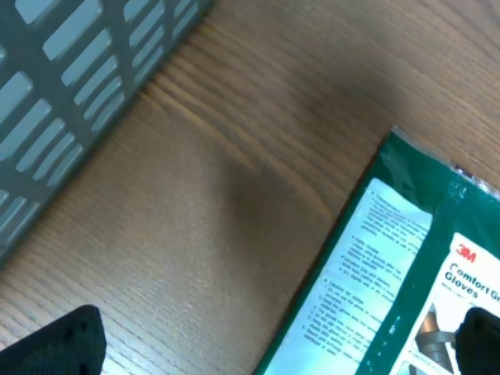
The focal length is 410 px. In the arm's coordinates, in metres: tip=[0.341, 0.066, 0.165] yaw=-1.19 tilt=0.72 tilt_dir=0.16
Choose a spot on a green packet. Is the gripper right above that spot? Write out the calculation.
Green packet: at (429, 254)
Where the gripper would land: (222, 303)
Error right in the picture ≈ 0.137 m
Error up in the picture ≈ 0.032 m
Picture right, in the arm's axes = (cos(yaw), sin(yaw)) = (cos(-1.19), sin(-1.19)) = (0.372, -0.928)
Picture up, in the arm's axes = (-sin(yaw), cos(yaw)) = (0.928, 0.372)
Move = error right * picture right + error up * picture up = 0.137 * (0.372, -0.928) + 0.032 * (0.928, 0.372) = (0.081, -0.115) m
Target = tip + move = (0.341, 0.066) + (0.081, -0.115) = (0.422, -0.049) m
Length of the move = sqrt(0.081^2 + (-0.115)^2) = 0.141 m
Lined up (within 0.02 m)? 0.141 >= 0.02, so no
